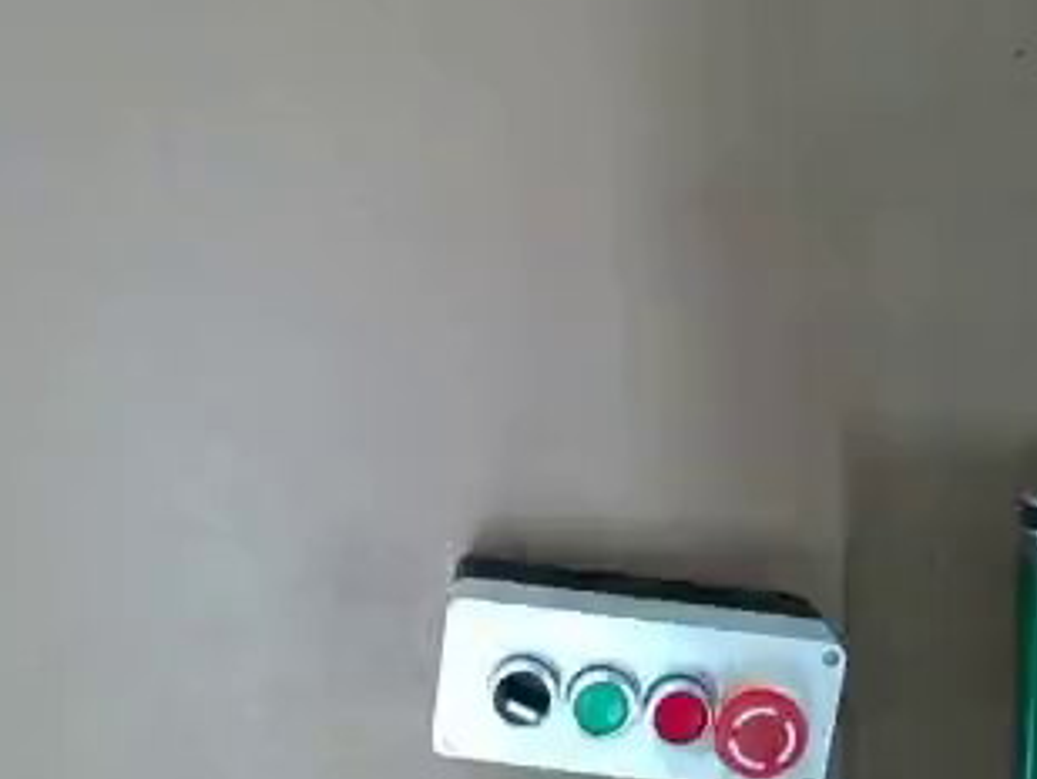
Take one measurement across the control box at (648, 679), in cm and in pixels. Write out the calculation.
True size ≈ 16.9 cm
Endpoints: (440, 655), (837, 702)
Size in the image = √((837 − 440)² + (702 − 655)²) = 400 px
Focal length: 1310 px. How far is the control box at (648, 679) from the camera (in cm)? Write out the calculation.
Depth = focal length × true size / size in the image = 1310 × 16.9 / 400 = 55.3 cm
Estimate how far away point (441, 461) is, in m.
0.603
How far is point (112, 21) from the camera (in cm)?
56.7
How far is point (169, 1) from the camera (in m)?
0.566
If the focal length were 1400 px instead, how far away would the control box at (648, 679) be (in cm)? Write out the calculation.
Depth = focal length × true size / size in the image = 1400 × 16.9 / 400 = 59.1 cm
